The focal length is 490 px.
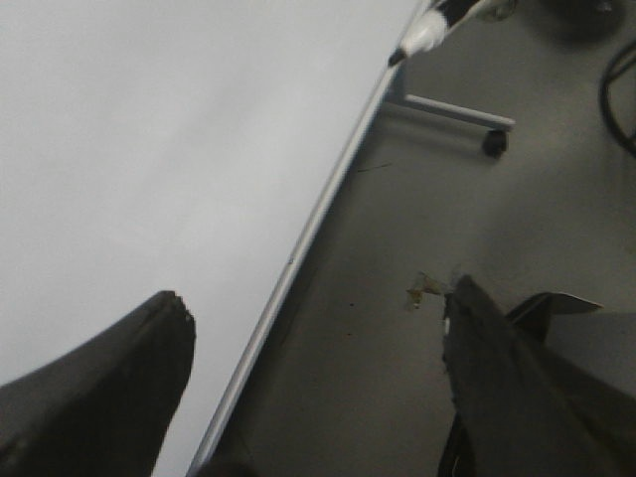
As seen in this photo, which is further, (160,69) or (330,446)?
(330,446)

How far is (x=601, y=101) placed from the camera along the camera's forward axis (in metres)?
1.231

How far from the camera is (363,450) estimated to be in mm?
1008

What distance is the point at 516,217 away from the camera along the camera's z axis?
115.2cm

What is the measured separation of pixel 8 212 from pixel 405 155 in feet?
3.435

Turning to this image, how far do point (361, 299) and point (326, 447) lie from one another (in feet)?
1.048

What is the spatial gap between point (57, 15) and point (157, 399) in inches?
12.47

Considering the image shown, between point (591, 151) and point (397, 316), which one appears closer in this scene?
point (397, 316)

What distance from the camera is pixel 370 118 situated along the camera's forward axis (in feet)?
1.812

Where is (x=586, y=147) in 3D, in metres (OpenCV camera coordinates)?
(0.650, -0.167, 1.192)

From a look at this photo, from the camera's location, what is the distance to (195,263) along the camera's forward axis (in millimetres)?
413

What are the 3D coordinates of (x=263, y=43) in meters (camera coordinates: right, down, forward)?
(-0.050, -0.157, 0.444)

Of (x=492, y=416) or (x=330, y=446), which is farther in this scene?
(x=330, y=446)

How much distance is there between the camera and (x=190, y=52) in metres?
0.395

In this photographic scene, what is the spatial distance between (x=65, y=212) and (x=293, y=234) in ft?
0.699

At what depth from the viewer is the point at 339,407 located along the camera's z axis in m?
1.048

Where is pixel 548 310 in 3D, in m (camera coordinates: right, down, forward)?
(0.433, 0.178, 0.927)

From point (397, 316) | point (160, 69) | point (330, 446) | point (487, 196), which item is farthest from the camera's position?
point (487, 196)

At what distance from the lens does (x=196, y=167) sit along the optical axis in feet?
1.337

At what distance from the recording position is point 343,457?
1009 millimetres

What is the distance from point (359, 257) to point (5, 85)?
927 mm

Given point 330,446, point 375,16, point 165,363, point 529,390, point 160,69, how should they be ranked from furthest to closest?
1. point 330,446
2. point 375,16
3. point 160,69
4. point 165,363
5. point 529,390

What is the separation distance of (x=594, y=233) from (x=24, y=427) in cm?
123.7
